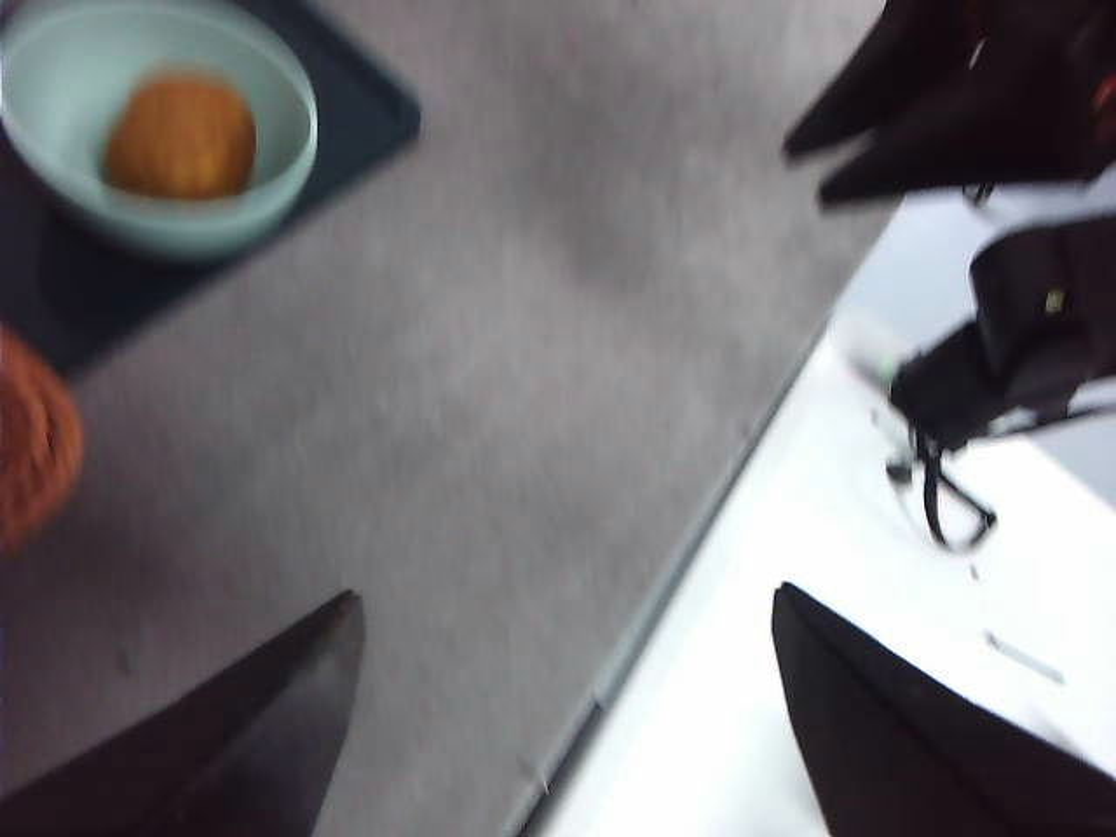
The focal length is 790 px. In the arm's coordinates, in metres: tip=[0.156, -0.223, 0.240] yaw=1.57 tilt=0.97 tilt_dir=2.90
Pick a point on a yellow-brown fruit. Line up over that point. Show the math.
Yellow-brown fruit: pixel (182, 138)
Going straight down, the gripper lands at: (380, 797)
Error right in the picture: about -0.123 m
Error up in the picture: about 0.241 m
Picture right, in the arm's axes = (cos(yaw), sin(yaw)) = (cos(1.57), sin(1.57)) = (0.001, 1.000)
Picture up, in the arm's axes = (-sin(yaw), cos(yaw)) = (-1.000, 0.001)
Move = error right * picture right + error up * picture up = -0.123 * (0.001, 1.000) + 0.241 * (-1.000, 0.001) = (-0.241, -0.123) m
Goal = tip + move = (0.156, -0.223) + (-0.241, -0.123) = (-0.085, -0.346) m
Distance to move = sqrt((-0.241)^2 + (-0.123)^2) = 0.271 m
Lined up before the move (within 0.02 m)? 0.271 >= 0.02, so no
